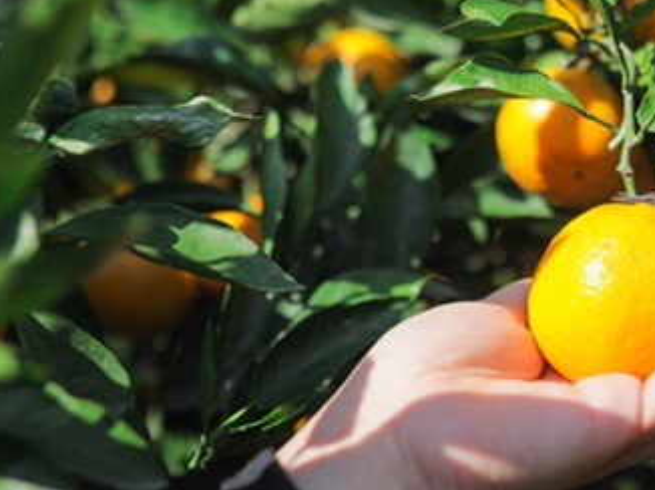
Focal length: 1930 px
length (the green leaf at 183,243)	8cm
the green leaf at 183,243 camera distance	65cm
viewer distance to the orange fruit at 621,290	64cm
